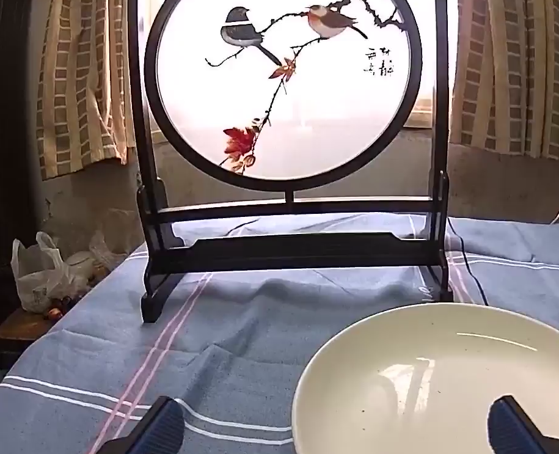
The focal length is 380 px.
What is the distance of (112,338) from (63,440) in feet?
0.478

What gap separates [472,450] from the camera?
0.195 metres

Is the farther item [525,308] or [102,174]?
[102,174]

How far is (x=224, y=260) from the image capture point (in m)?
0.457

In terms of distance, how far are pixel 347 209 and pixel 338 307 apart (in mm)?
111

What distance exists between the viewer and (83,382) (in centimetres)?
30.4

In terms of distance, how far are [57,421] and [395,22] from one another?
20.15 inches

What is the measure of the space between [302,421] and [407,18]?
0.404 m

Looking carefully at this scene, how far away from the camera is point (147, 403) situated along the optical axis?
0.914ft

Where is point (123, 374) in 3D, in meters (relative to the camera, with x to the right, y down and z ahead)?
(-0.153, 0.131, 0.315)

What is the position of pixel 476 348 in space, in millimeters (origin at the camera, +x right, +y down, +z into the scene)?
(174, 104, 288)

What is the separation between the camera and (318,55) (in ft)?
1.233

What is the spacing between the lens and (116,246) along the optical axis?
1264 millimetres

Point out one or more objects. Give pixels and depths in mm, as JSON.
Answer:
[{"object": "empty white plate", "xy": [462, 444], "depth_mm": 201}, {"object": "white plastic bag", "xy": [37, 272], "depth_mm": 1022}, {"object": "blue striped tablecloth", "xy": [230, 358], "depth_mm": 327}]

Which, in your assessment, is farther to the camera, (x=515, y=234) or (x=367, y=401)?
(x=515, y=234)

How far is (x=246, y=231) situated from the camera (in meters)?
0.618

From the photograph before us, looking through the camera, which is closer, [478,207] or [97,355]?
[97,355]

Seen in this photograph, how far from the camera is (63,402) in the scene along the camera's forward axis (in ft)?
0.907
